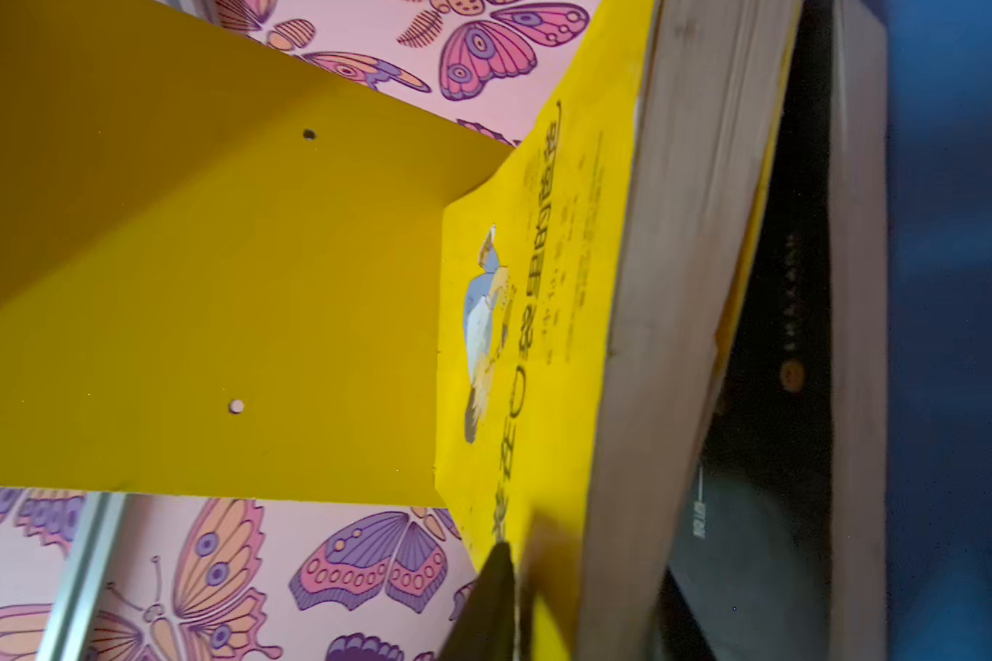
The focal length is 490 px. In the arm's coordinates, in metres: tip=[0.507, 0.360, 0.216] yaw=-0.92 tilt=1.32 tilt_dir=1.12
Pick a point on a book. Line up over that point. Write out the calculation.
Book: pixel (593, 265)
Where the gripper would land: (722, 576)
Gap right in the image ≈ 0.036 m, after correcting for the viewing angle (in raw pixels, the point is left of the landing spot)
Gap up in the image ≈ 0.039 m
Image right, in the arm's axes = (cos(yaw), sin(yaw)) = (cos(-0.92), sin(-0.92)) = (0.606, -0.796)
Image up, in the arm's axes = (-sin(yaw), cos(yaw)) = (0.796, 0.606)
Move = gap right × image right + gap up × image up = 0.036 × (0.606, -0.796) + 0.039 × (0.796, 0.606) = (0.053, -0.005) m
Target = tip + move = (0.507, 0.360) + (0.053, -0.005) = (0.560, 0.355) m
Length of the move = √(0.053² + (-0.005)²) = 0.053 m
Lined up already (within 0.02 m)? 0.053 ≥ 0.02, so no
